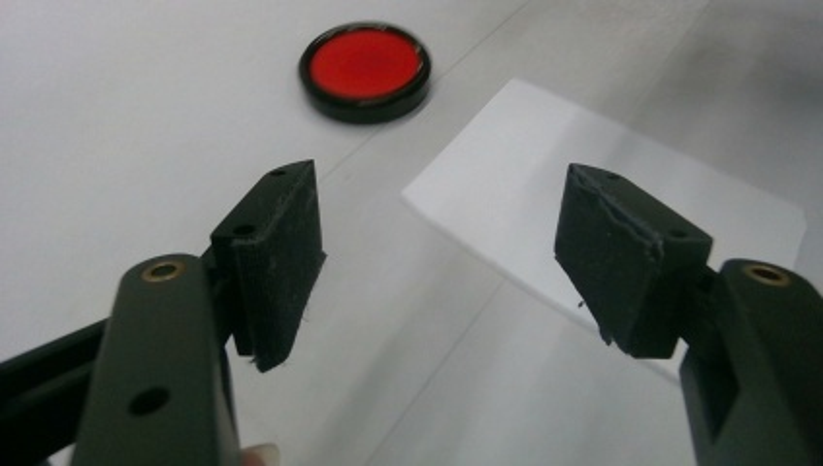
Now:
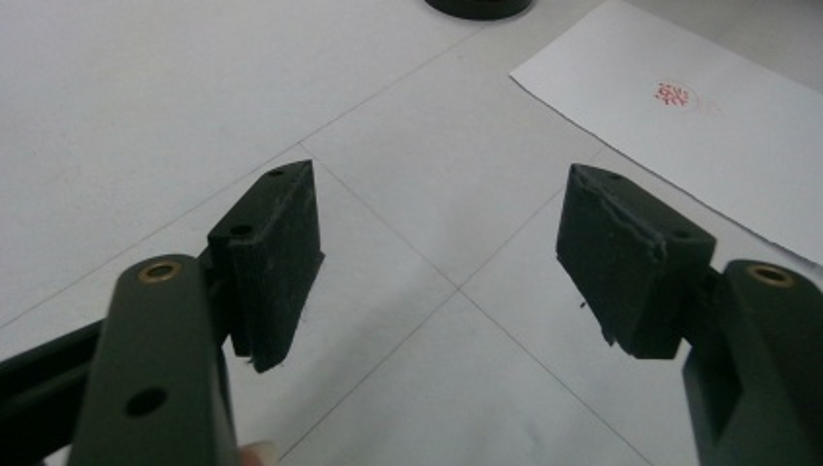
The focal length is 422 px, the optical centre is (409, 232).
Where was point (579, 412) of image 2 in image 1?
out of view
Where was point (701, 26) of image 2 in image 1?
[608, 102]
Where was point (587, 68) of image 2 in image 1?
[486, 174]
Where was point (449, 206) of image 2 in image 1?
[328, 388]
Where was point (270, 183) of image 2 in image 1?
on the gripper
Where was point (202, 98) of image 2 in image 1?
[52, 272]
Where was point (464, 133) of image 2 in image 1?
[349, 281]
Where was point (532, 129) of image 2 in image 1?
[425, 265]
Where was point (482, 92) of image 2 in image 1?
[370, 222]
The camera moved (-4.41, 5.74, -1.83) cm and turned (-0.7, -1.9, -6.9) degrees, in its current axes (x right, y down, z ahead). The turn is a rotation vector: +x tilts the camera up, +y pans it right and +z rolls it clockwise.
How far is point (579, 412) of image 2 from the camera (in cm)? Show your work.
Same point in image 1: out of view, so can't triangulate
Estimated depth ≈ 12.4 cm
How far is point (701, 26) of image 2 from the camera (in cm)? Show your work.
Same point in image 1: (608, 102)
Lens distortion: small
With the camera's turn undone = (608, 102) rotated by (0.7, 1.9, 6.9) degrees = (641, 120)
Parallax in y = 120 - 26 = 94 px
Pixels from centre = 120 - 232 = -112 px
Depth = (focal length · move down - pixels from centre · move ahead) / parallax = (422 · 5.74 - (-112) · (-1.83)) / 94 = (2422.28 - 204.96) / 94 = 2217.32 / 94 = 23.6 cm
